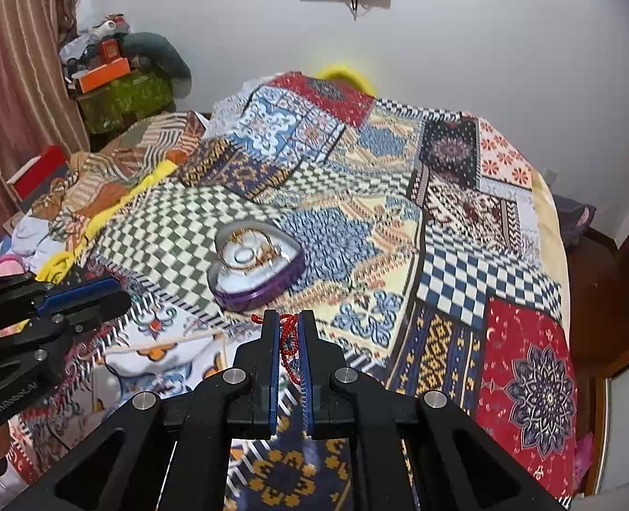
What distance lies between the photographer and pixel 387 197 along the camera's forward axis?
0.38 metres

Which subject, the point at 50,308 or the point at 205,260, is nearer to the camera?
the point at 50,308

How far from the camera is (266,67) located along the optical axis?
1.24 m

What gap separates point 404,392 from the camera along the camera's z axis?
194 mm

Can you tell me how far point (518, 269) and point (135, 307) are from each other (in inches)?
17.83

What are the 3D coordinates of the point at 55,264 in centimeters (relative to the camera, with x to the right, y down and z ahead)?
(-57.9, 2.5, 45.2)

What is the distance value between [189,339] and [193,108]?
173.1 centimetres

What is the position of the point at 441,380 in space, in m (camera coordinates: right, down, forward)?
(0.108, 0.103, 0.206)

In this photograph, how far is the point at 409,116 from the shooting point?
65.6 centimetres

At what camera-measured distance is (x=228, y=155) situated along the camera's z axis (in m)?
0.49

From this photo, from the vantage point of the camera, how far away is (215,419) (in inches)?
2.30

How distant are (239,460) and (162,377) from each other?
0.11m

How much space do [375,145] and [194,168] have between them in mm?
374

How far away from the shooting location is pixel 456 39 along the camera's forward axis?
0.88 meters

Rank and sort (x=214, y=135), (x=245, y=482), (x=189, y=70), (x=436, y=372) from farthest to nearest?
(x=189, y=70), (x=214, y=135), (x=436, y=372), (x=245, y=482)

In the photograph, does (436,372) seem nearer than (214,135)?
Yes

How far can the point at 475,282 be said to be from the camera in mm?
276
